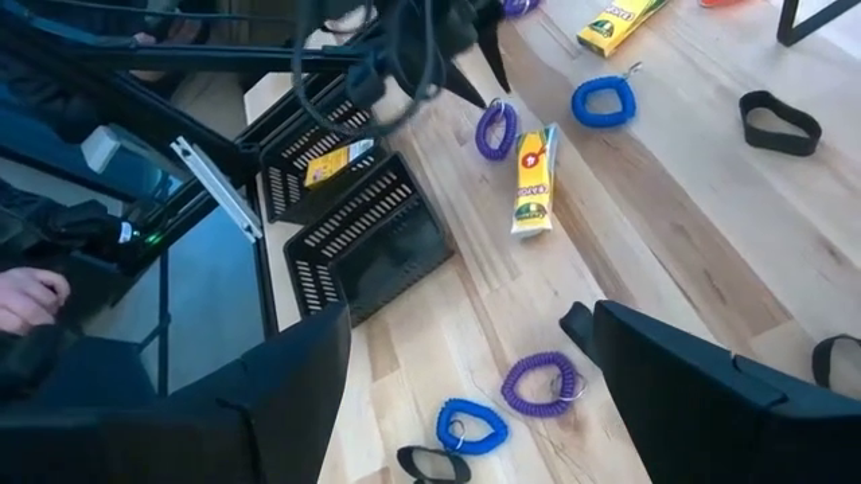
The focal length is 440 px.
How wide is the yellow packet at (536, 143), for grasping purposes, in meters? Around 0.027 m.
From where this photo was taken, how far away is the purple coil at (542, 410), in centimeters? Around 30.8 cm.
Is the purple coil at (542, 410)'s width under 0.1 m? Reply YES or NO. YES.
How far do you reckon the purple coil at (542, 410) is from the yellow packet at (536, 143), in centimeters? Around 21.3 cm.
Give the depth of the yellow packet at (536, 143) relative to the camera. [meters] Around 0.371 m.
